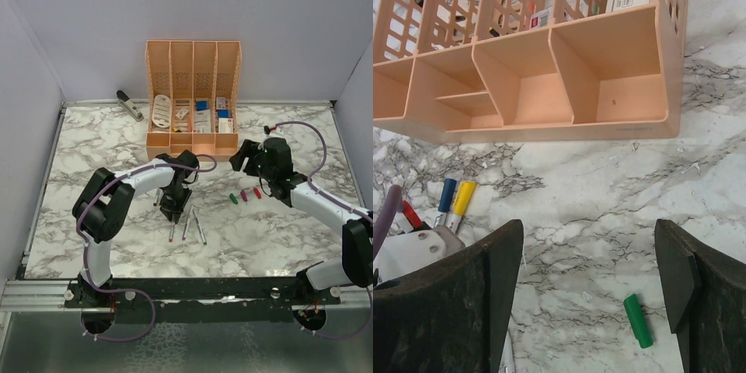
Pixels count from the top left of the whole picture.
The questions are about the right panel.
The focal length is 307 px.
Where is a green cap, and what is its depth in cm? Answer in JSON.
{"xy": [638, 320], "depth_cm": 24.8}
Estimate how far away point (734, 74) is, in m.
0.25
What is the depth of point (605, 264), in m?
0.28
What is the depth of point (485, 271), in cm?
10.0
